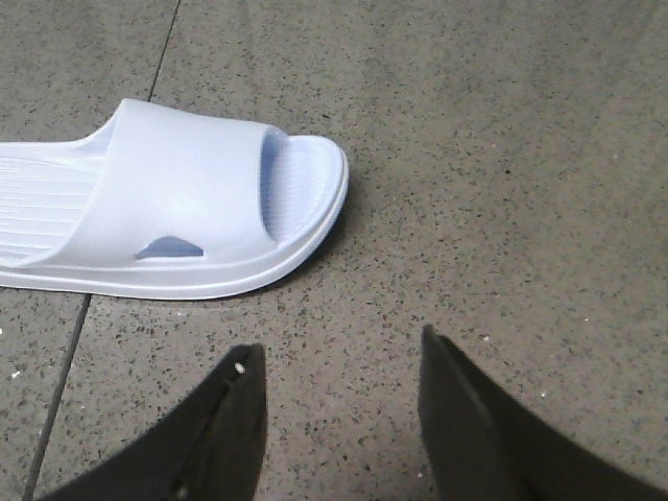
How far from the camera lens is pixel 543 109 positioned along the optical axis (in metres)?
0.361

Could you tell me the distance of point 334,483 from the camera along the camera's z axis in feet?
0.698

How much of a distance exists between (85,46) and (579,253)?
0.383 m

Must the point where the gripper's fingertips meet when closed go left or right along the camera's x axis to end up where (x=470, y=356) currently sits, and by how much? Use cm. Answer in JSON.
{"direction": "right", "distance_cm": 6.4}

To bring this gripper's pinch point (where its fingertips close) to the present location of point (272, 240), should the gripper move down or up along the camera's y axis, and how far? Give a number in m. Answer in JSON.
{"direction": "up", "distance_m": 0.031}

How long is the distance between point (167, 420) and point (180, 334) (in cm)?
17.9

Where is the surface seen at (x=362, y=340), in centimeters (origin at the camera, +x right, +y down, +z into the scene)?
(1.6, 5.0, 25.2)

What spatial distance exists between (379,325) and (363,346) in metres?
0.014

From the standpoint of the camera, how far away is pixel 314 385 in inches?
9.36

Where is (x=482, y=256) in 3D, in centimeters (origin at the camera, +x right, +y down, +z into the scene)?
(8.4, 1.0, 28.3)

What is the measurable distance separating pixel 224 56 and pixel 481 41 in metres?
0.203

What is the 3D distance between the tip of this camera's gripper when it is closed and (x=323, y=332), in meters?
0.139

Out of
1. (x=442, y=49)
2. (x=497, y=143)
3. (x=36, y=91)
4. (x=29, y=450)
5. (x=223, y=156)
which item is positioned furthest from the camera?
(x=442, y=49)

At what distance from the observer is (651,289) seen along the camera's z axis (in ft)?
0.890

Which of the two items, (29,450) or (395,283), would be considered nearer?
(29,450)

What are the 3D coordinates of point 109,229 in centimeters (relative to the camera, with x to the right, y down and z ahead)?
(-10.2, -0.4, 23.8)

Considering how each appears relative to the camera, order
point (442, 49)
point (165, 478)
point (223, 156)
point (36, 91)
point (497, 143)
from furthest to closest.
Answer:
point (442, 49) → point (36, 91) → point (497, 143) → point (223, 156) → point (165, 478)

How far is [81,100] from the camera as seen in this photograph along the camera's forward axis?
1.190 feet

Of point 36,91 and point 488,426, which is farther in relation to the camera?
point 36,91

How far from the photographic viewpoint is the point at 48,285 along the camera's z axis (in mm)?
261

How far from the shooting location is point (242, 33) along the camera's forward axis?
41.7cm

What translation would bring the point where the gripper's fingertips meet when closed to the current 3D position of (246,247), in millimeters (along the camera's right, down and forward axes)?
(-44, -27, 132)

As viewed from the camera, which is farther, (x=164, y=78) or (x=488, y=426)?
(x=164, y=78)

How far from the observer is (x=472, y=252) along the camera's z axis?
0.285 meters

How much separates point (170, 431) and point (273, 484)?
0.152m

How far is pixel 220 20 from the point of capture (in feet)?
1.407

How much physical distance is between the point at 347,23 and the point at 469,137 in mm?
160
